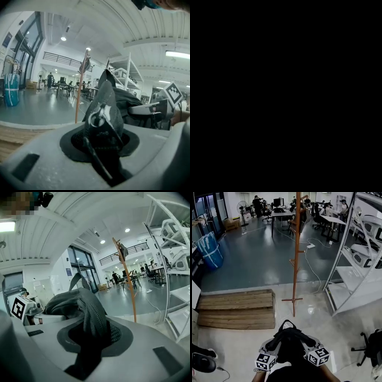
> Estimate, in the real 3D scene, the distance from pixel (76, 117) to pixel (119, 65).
~1.59 meters
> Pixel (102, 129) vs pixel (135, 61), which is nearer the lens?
pixel (102, 129)
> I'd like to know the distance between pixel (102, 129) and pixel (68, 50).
~7.20 meters
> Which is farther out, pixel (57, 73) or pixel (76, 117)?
pixel (57, 73)
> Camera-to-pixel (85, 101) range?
~3.00 meters
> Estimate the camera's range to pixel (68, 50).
~4.70 meters
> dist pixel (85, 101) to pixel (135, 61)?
~3.41 meters
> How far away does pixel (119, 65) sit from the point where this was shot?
~1.32 meters
